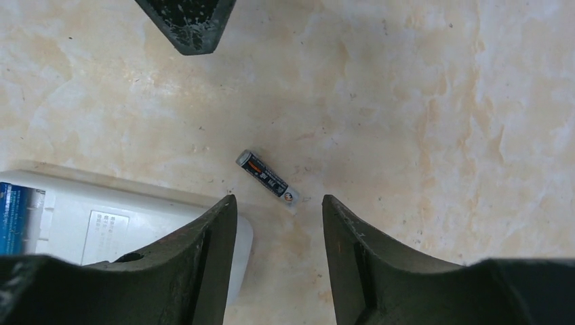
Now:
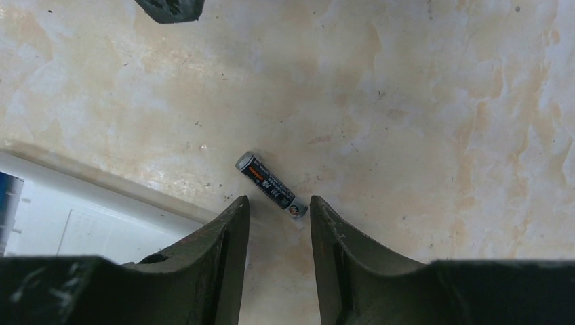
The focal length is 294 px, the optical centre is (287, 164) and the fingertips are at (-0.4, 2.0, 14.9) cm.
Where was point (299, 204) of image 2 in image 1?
[292, 191]
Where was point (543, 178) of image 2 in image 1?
[486, 158]
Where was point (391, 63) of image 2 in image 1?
[358, 71]
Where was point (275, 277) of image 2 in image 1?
[274, 260]
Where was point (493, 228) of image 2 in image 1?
[452, 203]
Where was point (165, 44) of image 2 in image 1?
[171, 62]
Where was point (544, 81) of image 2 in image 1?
[477, 80]
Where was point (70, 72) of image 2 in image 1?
[87, 89]
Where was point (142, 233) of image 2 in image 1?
[159, 224]
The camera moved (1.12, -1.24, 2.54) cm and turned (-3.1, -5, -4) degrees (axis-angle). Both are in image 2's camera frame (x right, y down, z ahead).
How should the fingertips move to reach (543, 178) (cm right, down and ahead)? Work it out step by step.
In image 1: (486, 158)
Lens distortion: small
Without the rotation = (486, 158) rotated by (3.1, 5, 4) degrees = (527, 157)
Disparity in y = 157 - 178 = -21 px
Pixels from centre = 157 - 164 = -7 px
Depth = (focal length * move down - pixels from centre * move ahead) / disparity = (294 * (-1.24) - (-7) * 2.54) / (-21) = (-364.56 - (-17.78)) / (-21) = -346.78 / (-21) = 16.5 cm
Right of the camera: about 14.6 cm
Down from the camera: about 0.8 cm
Offset = (right, down, depth) - fingertips = (14.6, 0.8, 16.5) - (-0.4, 2.0, 14.9) = (15.0, -1.2, 1.6) cm
Would closing now pinch that exact spot? no
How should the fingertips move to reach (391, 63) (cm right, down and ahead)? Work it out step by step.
In image 1: (358, 71)
Lens distortion: small
Without the rotation = (358, 71) rotated by (3.1, 5, 4) degrees = (395, 57)
Disparity in y = 57 - 63 = -6 px, too small to triangulate
Estimated depth: about 14.3 cm
Right of the camera = (x - centre x) * depth / focal length = (391 - 287) * 14.3 / 294 = 5.1 cm
Down from the camera = (y - centre y) * depth / focal length = (63 - 164) * 14.3 / 294 = -4.9 cm
Offset = (right, down, depth) - fingertips = (5.1, -4.9, 14.3) - (-0.4, 2.0, 14.9) = (5.5, -6.9, -0.6) cm
Would closing now pinch that exact spot? no
